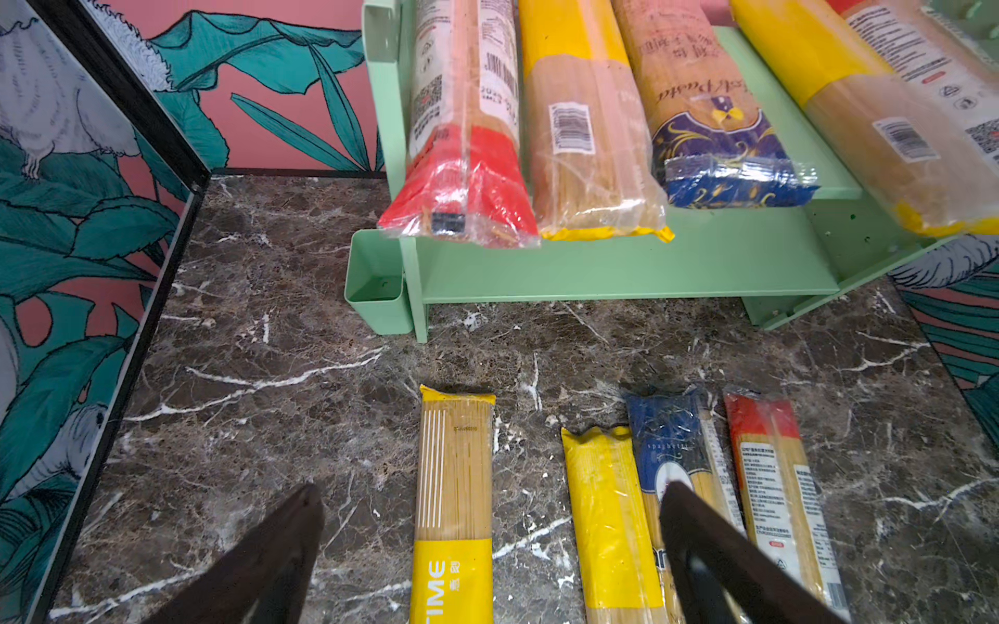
(1) Estimate how much forward motion is left before the fingertips draw level with the red-ended packet at column 463, row 200. I need it in mm.
Solution: approximately 115 mm
(2) Give the two-axis move, ignoring depth, that centers the gripper on the red-ended packet at column 463, row 200. I need it in mm.
Solution: left 11 mm; up 52 mm
